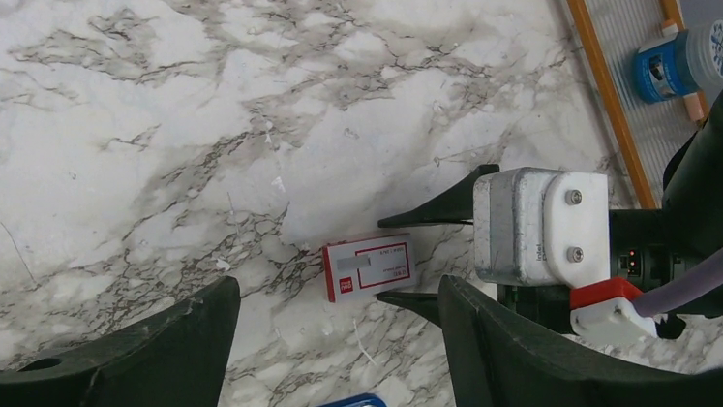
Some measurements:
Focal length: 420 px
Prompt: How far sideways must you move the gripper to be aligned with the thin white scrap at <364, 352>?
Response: Right by 1.0 centimetres.

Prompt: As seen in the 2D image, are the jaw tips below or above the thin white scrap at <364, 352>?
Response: Above.

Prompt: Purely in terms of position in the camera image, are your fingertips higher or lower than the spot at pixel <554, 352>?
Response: Higher.

